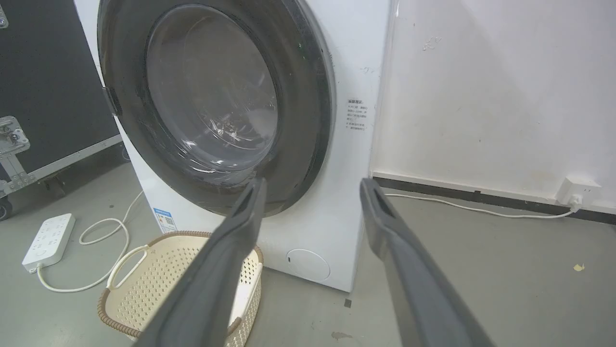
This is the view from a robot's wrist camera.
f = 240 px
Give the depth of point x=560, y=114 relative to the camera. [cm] I'd say 69.3 cm.
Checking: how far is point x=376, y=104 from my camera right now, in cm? That's 34.4 cm.
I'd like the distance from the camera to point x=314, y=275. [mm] Maybe 597 mm.
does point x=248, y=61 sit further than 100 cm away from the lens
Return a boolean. False
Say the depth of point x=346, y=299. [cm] 60.4 cm or so.
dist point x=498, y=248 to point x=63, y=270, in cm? About 135.4 cm, straight-line.
